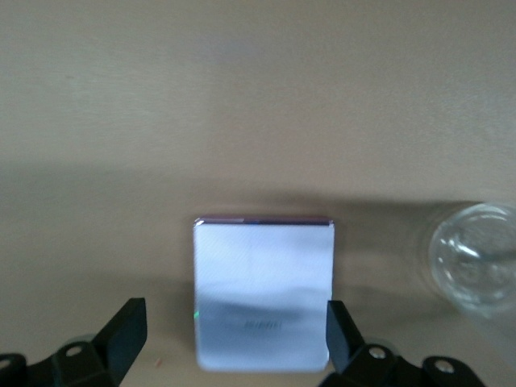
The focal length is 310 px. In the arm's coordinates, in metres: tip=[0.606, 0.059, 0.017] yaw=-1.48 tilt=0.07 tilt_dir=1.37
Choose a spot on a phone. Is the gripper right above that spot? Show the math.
Phone: pixel (264, 268)
Where the gripper would land: (241, 300)
Gap right in the picture: about 0.012 m
Gap up in the picture: about 0.018 m
Picture right, in the arm's axes = (cos(yaw), sin(yaw)) = (cos(-1.48), sin(-1.48)) = (0.091, -0.996)
Picture up, in the arm's axes = (-sin(yaw), cos(yaw)) = (0.996, 0.091)
Move = gap right * picture right + gap up * picture up = 0.012 * (0.091, -0.996) + 0.018 * (0.996, 0.091) = (0.019, -0.010) m
Target = tip + move = (0.606, 0.059) + (0.019, -0.010) = (0.625, 0.049) m
Distance to move = sqrt(0.019^2 + (-0.010)^2) = 0.021 m
Lined up (within 0.02 m)? 0.021 >= 0.02, so no
